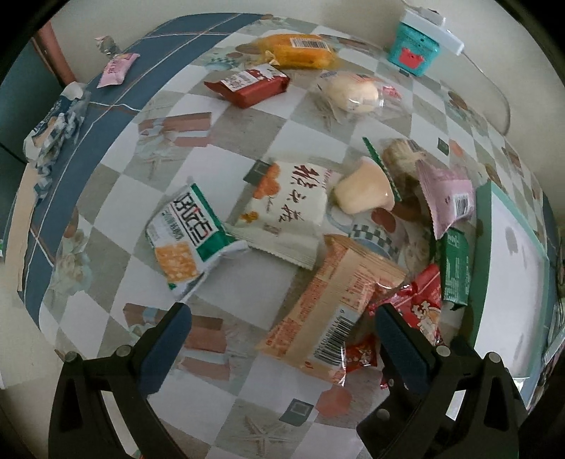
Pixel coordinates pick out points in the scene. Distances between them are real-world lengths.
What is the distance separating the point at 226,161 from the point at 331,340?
167 millimetres

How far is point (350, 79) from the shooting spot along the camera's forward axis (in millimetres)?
164

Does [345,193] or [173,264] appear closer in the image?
[173,264]

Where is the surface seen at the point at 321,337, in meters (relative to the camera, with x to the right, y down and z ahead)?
(0.024, 0.057, 0.120)

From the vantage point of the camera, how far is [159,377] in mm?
65

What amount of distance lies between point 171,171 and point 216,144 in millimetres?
50

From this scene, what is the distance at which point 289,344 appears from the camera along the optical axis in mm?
127

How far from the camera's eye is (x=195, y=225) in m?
0.139

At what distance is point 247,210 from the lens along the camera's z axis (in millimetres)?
160

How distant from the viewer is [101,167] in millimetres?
173

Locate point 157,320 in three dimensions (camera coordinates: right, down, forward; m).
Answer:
(-0.101, 0.063, 0.148)

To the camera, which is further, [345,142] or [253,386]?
[345,142]

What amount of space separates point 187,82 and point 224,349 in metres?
0.305

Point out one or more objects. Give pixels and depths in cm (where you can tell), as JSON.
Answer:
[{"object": "red peanut packet", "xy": [424, 304], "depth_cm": 13.2}, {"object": "green-rimmed tray", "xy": [482, 247]}]

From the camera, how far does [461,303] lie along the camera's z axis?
0.140 m

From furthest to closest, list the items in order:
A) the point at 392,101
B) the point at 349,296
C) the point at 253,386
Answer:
1. the point at 392,101
2. the point at 253,386
3. the point at 349,296

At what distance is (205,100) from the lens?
7.80 inches

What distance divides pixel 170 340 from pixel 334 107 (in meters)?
0.235
